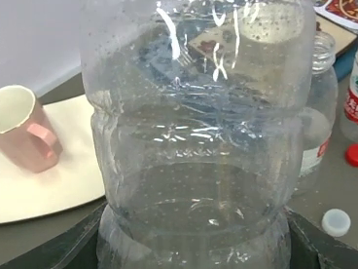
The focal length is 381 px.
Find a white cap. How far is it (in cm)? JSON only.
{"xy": [336, 221], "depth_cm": 46.3}
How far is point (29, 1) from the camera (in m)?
0.600
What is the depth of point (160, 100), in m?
0.106
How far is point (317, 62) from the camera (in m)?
0.340
